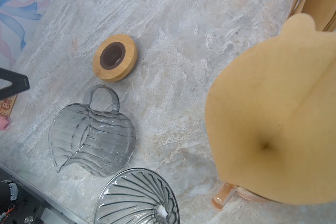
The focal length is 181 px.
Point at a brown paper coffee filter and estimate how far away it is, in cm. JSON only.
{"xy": [297, 116], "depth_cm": 14.0}
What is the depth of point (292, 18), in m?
0.11
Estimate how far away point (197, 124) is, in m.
0.30
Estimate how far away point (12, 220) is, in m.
0.35
